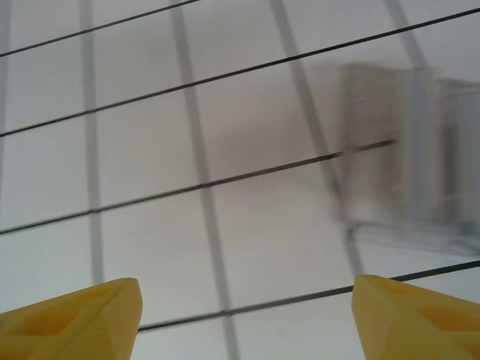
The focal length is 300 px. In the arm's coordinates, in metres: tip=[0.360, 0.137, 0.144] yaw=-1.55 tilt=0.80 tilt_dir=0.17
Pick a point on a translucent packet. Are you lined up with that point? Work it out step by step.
Translucent packet: at (404, 151)
Where the gripper would land if lowered vertically: (273, 287)
Error right in the picture ≈ 0.108 m
Error up in the picture ≈ 0.099 m
Picture right, in the arm's axes = (cos(yaw), sin(yaw)) = (cos(-1.55), sin(-1.55)) = (0.021, -1.000)
Picture up, in the arm's axes = (-sin(yaw), cos(yaw)) = (1.000, 0.021)
Move = error right · picture right + error up · picture up = 0.108 · (0.021, -1.000) + 0.099 · (1.000, 0.021) = (0.101, -0.106) m
Goal = tip + move = (0.360, 0.137) + (0.101, -0.106) = (0.461, 0.031) m
Distance to move = √(0.101² + (-0.106)²) = 0.146 m
Lined up (within 0.02 m)? 0.146 ≥ 0.02, so no
